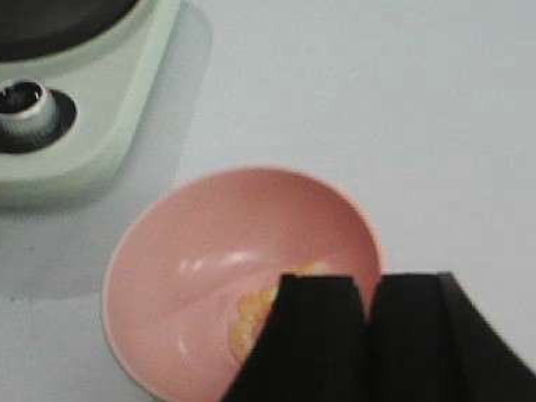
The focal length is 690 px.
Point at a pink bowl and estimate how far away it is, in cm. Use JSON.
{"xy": [217, 240], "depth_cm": 38.2}
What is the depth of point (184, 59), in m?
0.511
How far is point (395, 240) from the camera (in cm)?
41.2
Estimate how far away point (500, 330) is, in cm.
37.8
